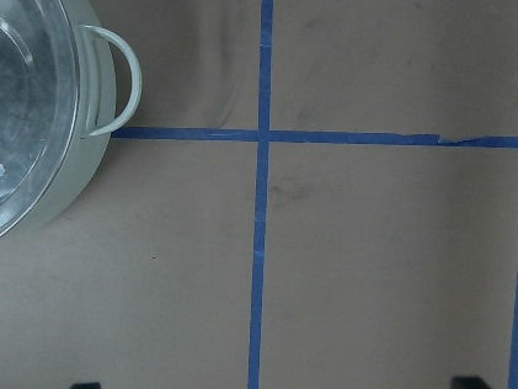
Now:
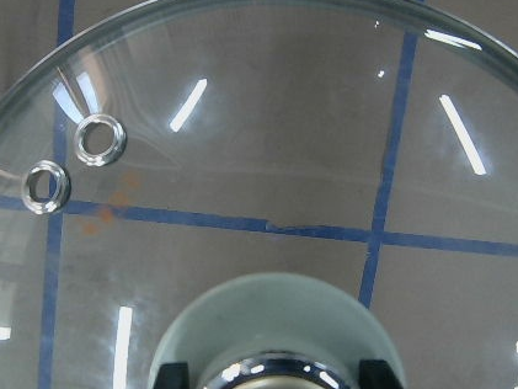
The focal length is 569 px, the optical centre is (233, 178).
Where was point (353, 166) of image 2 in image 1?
[509, 81]
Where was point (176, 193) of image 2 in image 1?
[365, 114]
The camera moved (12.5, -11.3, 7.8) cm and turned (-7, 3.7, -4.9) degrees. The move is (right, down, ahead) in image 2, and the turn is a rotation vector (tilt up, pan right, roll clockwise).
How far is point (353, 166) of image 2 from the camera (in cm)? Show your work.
Same point in image 1: (509, 81)
Lens distortion: small
Without the rotation = (509, 81) rotated by (7, -3.7, 4.9) degrees = (481, 34)
Shift in y = 34 − 166 = -132 px
Pixels from centre = 34 − 178 = -144 px
Depth = (focal length × move down − pixels from centre × move ahead) ÷ shift = (569 × (-11.3) − (-144) × 7.8) ÷ (-132) = (-6429.7 − (-1123.2)) ÷ (-132) = -5306.5 ÷ (-132) = 40.2 cm
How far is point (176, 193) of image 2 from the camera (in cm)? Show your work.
Same point in image 1: (365, 114)
Lens distortion: small
Without the rotation = (365, 114) rotated by (7, -3.7, 4.9) degrees = (337, 54)
Shift in x = 337 − 176 = 161 px
Pixels from centre = 337 − 233 = 104 px
Depth = (focal length × move right − pixels from centre × move ahead) ÷ shift = (569 × 12.5 − 104 × 7.8) ÷ 161 = (7112.5 − 811.2) ÷ 161 = 6301.3 ÷ 161 = 39.1 cm
